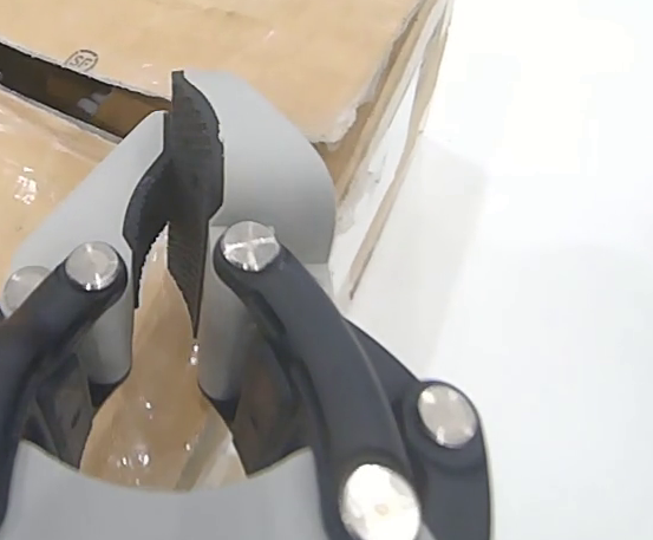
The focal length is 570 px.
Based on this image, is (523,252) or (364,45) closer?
(364,45)

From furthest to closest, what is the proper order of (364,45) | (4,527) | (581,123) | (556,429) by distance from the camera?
(581,123), (556,429), (364,45), (4,527)

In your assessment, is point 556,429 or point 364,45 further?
point 556,429

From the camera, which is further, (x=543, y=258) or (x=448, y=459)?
(x=543, y=258)

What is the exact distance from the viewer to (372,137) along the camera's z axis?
0.163 m

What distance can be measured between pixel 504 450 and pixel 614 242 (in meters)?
0.111

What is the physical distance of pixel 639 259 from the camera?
30.7cm

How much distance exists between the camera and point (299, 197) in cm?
9.7

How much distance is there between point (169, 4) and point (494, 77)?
22.8 cm

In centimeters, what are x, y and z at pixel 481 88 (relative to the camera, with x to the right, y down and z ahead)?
(8.8, -10.1, 33.2)

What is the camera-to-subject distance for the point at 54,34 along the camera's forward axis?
154mm

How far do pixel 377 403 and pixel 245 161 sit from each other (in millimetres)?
42

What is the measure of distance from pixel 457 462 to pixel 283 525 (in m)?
0.023

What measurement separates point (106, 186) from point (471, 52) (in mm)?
292

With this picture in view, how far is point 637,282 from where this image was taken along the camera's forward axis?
304 millimetres

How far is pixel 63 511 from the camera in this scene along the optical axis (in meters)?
0.062

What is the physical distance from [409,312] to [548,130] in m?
0.124

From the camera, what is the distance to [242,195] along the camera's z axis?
9.4 cm

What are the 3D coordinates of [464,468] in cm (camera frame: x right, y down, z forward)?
(1.5, 2.2, 7.8)

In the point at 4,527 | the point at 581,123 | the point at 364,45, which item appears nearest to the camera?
the point at 4,527

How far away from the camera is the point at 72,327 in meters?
0.078

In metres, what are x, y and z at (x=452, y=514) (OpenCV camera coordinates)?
(0.013, 0.026, 0.075)

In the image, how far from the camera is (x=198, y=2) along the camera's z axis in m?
0.157
